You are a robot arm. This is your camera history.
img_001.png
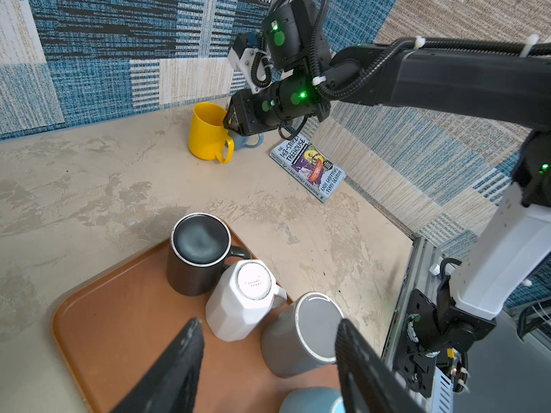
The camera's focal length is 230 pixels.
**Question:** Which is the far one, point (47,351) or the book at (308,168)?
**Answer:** The book at (308,168), it's more distant.

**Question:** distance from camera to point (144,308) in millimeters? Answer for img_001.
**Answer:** Estimated at 327 millimetres.

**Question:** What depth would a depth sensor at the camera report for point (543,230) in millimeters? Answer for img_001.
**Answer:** I'd estimate 274 millimetres.

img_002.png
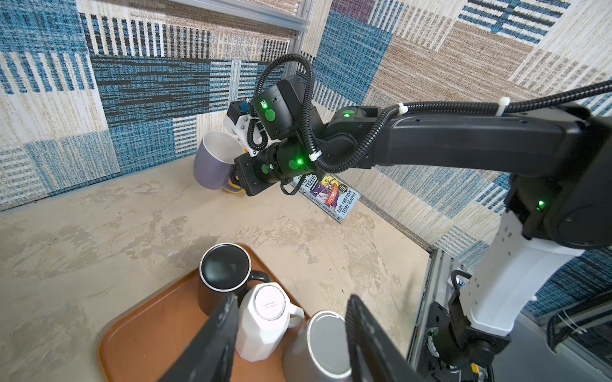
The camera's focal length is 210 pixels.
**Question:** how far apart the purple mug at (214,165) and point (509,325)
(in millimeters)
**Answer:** It's about 539 millimetres.

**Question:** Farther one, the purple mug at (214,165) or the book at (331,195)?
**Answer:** Looks like the book.

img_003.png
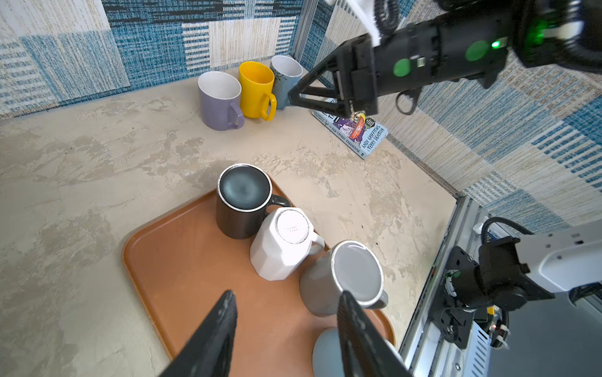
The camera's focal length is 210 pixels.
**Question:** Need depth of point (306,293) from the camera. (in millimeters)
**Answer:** I'd say 327 millimetres.

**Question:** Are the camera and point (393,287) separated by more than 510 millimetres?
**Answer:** no

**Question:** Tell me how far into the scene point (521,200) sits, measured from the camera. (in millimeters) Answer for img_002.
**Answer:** It's roughly 264 millimetres from the lens.

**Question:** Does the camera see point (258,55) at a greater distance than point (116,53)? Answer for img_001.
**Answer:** no

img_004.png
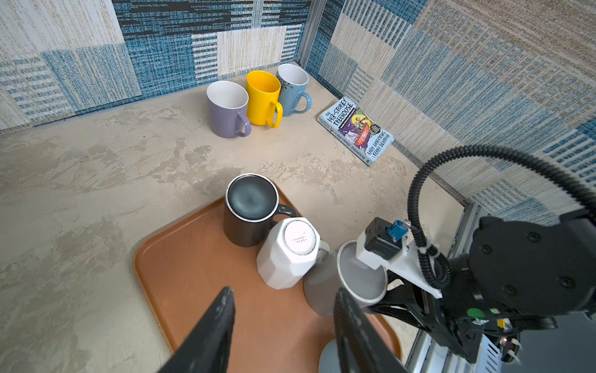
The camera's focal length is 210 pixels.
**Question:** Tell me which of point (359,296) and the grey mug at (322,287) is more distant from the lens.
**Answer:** the grey mug at (322,287)

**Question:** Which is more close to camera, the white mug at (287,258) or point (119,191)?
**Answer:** The white mug at (287,258) is nearer the lens.

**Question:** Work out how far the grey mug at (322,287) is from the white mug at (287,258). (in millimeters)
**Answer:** roughly 81 millimetres

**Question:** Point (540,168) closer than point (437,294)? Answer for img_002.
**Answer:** yes

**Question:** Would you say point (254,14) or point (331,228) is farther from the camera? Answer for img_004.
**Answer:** Point (254,14) is further.

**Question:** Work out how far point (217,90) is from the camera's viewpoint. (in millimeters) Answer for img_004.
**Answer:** Looks like 463 millimetres.

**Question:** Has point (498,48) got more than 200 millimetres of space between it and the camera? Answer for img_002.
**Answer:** yes

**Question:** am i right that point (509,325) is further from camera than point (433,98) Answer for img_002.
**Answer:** no

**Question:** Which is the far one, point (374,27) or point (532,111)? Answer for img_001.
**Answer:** Point (374,27) sits farther back.

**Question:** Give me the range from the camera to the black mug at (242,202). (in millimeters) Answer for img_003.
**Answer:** Approximately 297 millimetres.

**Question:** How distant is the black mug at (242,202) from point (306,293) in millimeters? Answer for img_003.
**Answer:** I'd say 166 millimetres.

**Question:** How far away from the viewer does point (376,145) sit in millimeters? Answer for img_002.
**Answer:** It's about 256 millimetres away.

